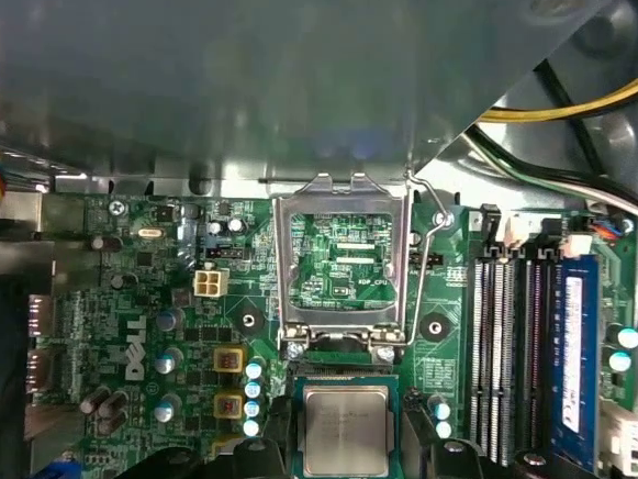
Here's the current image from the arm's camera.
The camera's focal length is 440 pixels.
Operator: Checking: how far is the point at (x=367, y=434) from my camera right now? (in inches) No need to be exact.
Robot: 6 in
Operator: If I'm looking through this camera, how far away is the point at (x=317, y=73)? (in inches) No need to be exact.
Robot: 3 in
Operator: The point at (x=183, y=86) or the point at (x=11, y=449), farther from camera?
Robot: the point at (x=11, y=449)
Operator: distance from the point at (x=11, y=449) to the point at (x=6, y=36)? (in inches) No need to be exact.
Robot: 5 in
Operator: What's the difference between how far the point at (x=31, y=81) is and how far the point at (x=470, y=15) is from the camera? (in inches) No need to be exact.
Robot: 1 in
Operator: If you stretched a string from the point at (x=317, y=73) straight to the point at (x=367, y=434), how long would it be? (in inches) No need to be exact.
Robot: 5 in
